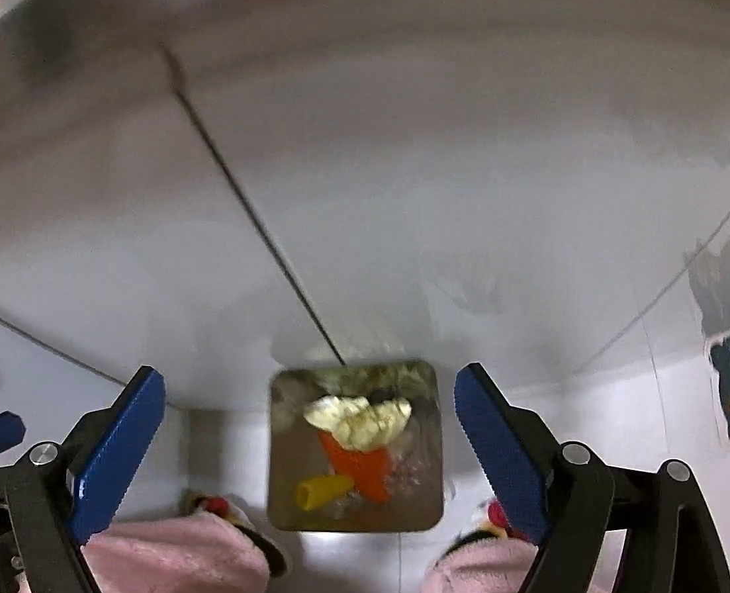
the point at (288, 541) distance from viewpoint (cm): 69
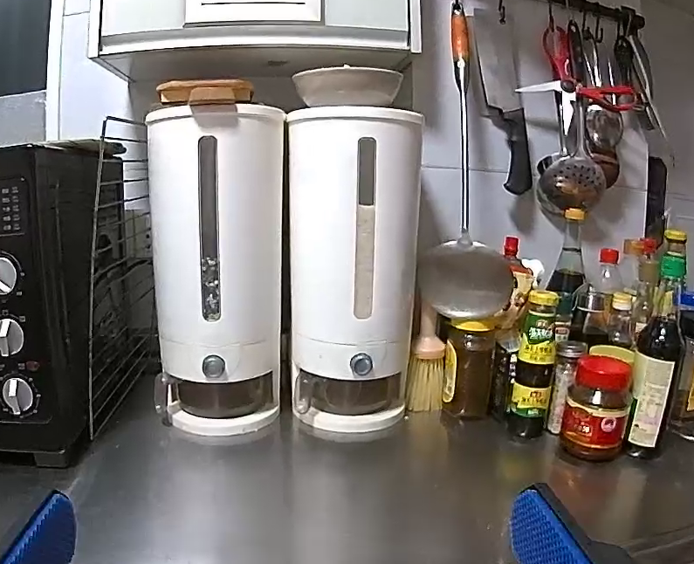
the point at (587, 342) distance from viewpoint (cm): 71
